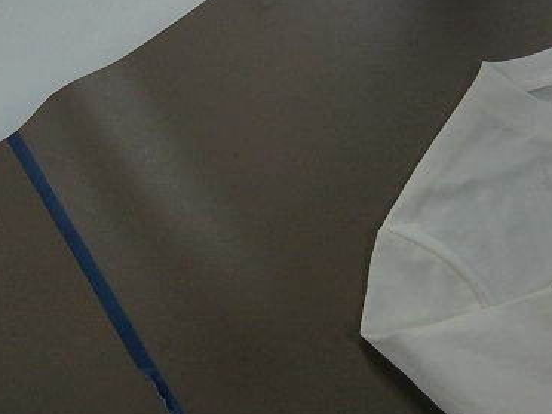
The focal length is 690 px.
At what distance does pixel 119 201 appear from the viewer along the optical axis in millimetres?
462

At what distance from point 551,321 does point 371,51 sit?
20.5cm

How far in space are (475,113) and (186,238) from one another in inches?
7.97

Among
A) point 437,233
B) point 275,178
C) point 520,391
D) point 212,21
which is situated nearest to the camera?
point 520,391

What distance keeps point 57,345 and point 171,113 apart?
169 millimetres

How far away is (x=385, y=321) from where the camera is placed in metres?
0.413

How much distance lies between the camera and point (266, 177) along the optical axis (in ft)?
1.482

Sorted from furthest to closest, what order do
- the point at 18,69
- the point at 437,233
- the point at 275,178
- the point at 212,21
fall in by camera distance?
the point at 18,69, the point at 212,21, the point at 275,178, the point at 437,233

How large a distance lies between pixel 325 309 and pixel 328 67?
0.164 meters

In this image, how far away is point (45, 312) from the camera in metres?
0.447

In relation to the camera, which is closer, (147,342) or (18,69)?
(147,342)

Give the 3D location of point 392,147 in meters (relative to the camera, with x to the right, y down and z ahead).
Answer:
(0.075, -0.038, 0.445)

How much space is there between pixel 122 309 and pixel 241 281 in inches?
3.05

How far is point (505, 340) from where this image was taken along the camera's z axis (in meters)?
0.399

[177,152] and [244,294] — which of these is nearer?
[244,294]

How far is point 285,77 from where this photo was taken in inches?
18.52

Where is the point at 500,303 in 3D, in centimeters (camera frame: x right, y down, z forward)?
(13.0, 5.5, 40.6)

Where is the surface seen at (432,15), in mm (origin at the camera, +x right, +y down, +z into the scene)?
(108, -132, 468)

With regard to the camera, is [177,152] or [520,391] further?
[177,152]

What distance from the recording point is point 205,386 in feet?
1.374

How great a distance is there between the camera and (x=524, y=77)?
0.443 meters

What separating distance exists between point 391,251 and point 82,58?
1.175 feet

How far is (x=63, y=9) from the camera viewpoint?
0.644m
